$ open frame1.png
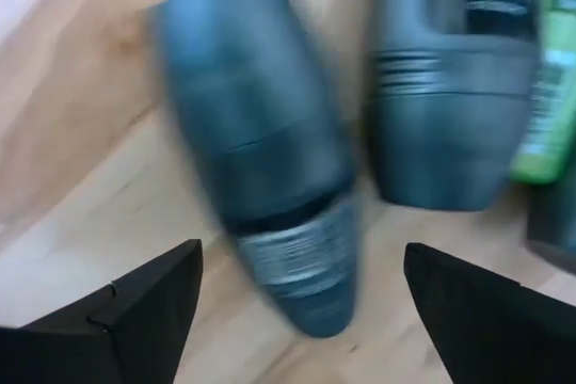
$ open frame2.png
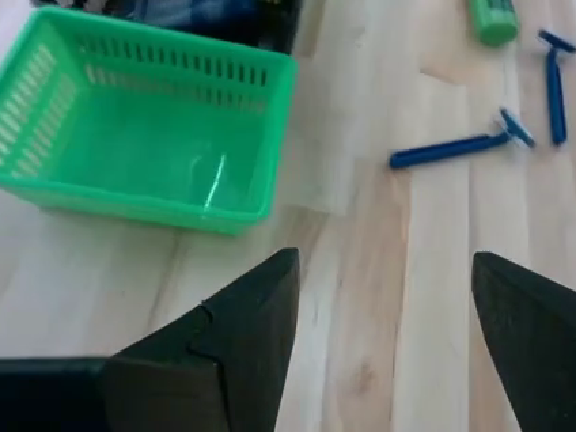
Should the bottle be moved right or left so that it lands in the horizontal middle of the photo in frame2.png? left
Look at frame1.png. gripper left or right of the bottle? left
